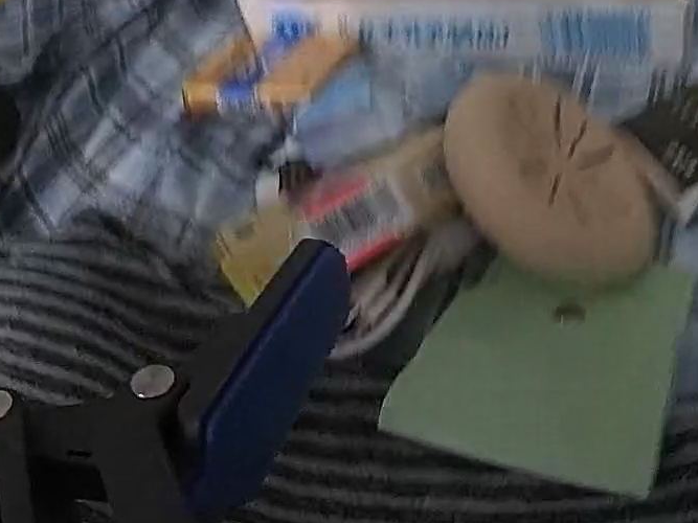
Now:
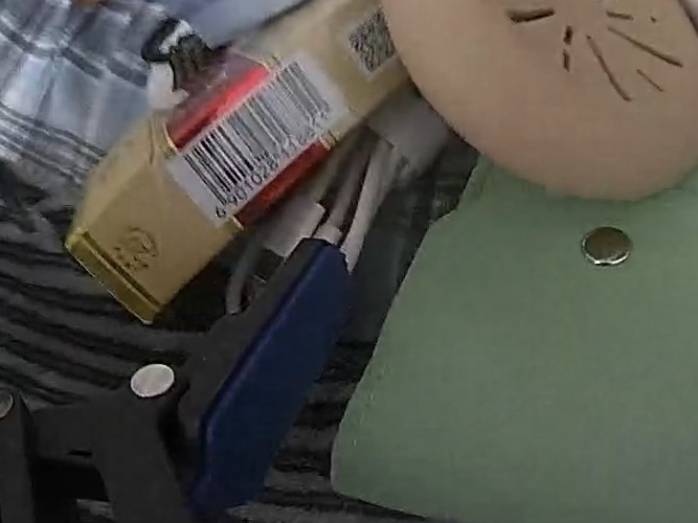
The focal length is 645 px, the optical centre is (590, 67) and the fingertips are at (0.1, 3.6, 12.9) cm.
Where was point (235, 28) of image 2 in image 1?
[335, 157]
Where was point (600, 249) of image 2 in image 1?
[564, 318]
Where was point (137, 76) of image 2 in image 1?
[241, 179]
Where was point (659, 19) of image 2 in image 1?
[619, 184]
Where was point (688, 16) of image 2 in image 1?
[640, 181]
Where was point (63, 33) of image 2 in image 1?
[172, 137]
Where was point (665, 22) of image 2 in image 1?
[623, 186]
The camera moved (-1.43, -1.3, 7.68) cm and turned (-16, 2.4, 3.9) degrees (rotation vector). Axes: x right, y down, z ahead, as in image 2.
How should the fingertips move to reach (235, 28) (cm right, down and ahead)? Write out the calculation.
Same point in image 1: (335, 157)
Lens distortion: too large to triangulate
Depth ≈ 13.9 cm
Right of the camera ≈ -8.6 cm
Down from the camera ≈ -0.9 cm
From the fingertips = (right, down, depth) − fingertips = (-8.6, -0.9, 13.9) − (0.1, 3.6, 12.9) = (-8.7, -4.5, 1.0) cm
Would the fingertips close on that exact spot? no
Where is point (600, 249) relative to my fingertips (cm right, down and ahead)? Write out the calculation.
Same point in image 1: (564, 318)
Lens distortion: too large to triangulate
Depth ≈ 11.7 cm
Right of the camera = (x − centre x) × depth / focal length = (600 − 590) × 11.7 / 645 = 0.2 cm
Down from the camera = (y − centre y) × depth / focal length = (249 − 67) × 11.7 / 645 = 3.3 cm
From the fingertips = (right, down, depth) − fingertips = (0.2, 3.3, 11.7) − (0.1, 3.6, 12.9) = (0.1, -0.3, -1.2) cm
Would the fingertips close on that exact spot? yes
